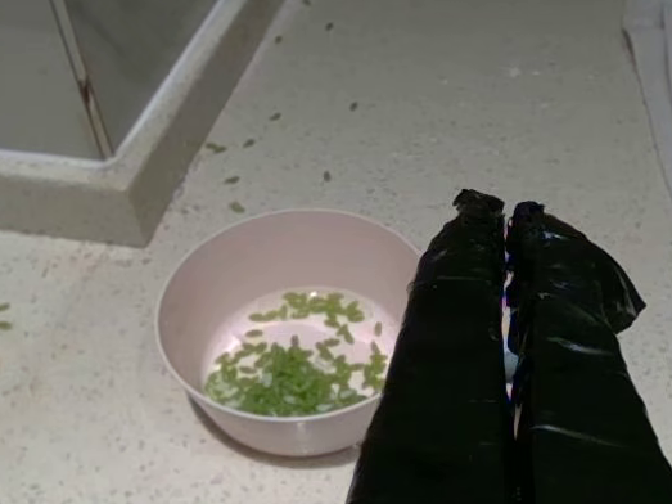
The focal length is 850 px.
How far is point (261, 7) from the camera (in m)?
0.578
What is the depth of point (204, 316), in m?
0.388
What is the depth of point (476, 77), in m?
0.556
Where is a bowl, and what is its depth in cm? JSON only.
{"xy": [293, 250], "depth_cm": 40.5}
